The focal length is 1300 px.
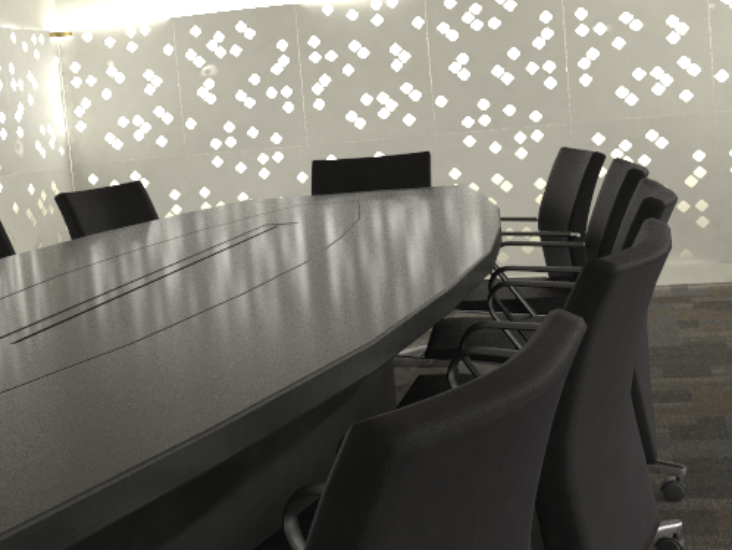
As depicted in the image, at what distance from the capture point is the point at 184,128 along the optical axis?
612 centimetres

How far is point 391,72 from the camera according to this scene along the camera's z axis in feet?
19.3

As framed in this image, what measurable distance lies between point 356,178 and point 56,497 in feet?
11.4

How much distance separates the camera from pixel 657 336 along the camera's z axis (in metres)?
4.84

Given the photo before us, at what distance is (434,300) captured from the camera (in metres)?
1.95

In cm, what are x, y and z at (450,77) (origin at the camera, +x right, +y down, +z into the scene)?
(38, -88, 585)

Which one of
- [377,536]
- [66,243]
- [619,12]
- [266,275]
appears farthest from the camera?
[619,12]

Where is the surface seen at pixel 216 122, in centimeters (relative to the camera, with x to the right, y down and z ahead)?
(-70, -72, 610)

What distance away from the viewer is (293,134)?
6.03 metres

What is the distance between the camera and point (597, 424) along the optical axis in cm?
161

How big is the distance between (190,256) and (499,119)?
3301 millimetres

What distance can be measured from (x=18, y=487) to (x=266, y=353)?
0.55 metres

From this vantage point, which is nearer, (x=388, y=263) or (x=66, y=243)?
(x=388, y=263)

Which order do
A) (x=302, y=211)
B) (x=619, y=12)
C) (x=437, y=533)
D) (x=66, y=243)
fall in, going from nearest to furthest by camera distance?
(x=437, y=533) < (x=66, y=243) < (x=302, y=211) < (x=619, y=12)

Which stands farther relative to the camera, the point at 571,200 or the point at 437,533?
the point at 571,200

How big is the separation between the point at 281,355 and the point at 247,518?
476 mm

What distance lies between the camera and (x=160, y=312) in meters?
2.02

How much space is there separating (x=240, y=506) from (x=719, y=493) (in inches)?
57.5

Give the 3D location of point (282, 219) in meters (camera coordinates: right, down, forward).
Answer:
(-0.22, -0.15, 3.44)

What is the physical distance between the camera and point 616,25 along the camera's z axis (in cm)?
569

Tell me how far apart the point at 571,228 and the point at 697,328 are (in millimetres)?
1534

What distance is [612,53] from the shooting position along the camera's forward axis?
5.70 metres

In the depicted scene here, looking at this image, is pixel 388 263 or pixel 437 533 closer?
pixel 437 533
